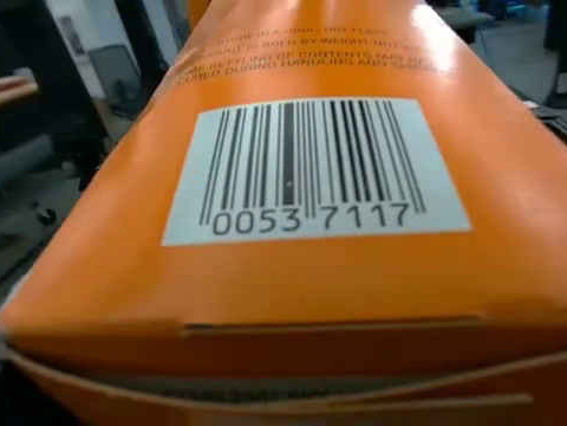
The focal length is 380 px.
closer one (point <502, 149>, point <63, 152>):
Point <502, 149>.
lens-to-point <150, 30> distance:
68.6 cm.
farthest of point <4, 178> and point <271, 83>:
Point <4, 178>.
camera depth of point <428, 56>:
8.6 cm.
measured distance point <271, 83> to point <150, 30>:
71.8 cm.
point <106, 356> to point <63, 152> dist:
91.8 cm.
